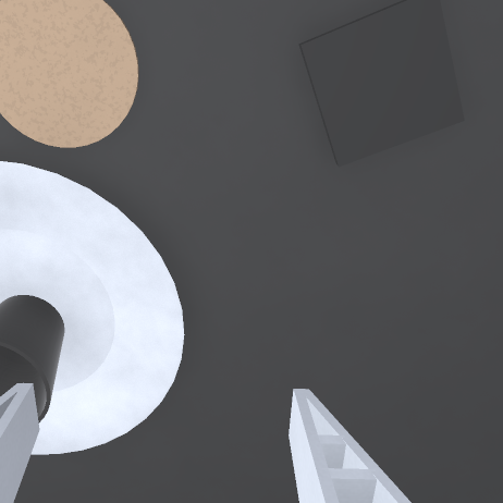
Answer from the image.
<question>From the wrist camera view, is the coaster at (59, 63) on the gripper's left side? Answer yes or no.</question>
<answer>yes</answer>
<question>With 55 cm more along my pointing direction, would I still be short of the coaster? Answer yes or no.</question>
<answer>no</answer>
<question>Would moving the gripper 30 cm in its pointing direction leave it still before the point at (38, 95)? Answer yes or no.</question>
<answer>no</answer>
